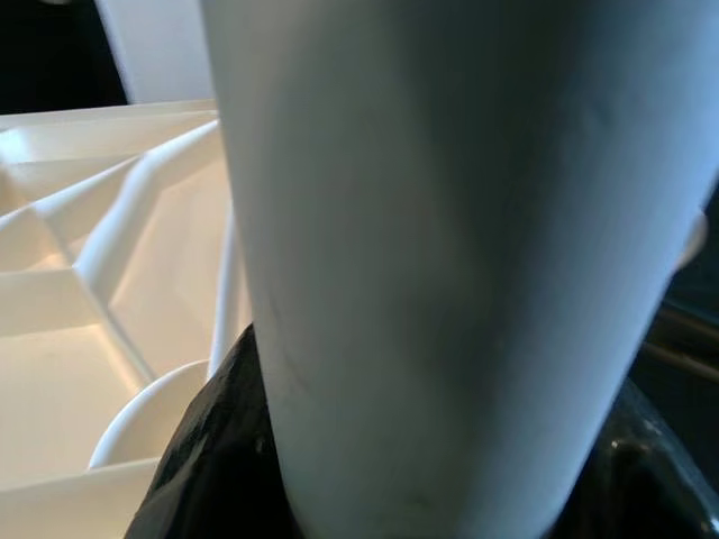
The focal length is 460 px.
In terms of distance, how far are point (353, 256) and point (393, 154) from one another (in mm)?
12

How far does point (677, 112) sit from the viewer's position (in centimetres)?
4.3

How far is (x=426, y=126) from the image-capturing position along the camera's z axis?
4.2 centimetres

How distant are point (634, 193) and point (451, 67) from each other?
0.02 meters

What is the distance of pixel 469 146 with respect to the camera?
1.64 inches

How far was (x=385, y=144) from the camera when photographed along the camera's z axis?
0.04 metres

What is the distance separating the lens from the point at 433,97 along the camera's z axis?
4.1 cm

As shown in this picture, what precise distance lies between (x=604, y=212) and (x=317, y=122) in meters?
0.03

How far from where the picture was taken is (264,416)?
0.06 metres

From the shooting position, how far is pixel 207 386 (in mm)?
66

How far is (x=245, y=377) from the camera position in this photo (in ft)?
0.21

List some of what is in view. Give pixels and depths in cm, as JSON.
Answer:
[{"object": "leg", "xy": [449, 246], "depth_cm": 4.6}]

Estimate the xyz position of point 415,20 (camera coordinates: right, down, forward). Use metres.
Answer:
(0.005, -0.021, 0.039)

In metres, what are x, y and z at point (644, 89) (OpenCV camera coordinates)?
(0.026, -0.016, 0.041)
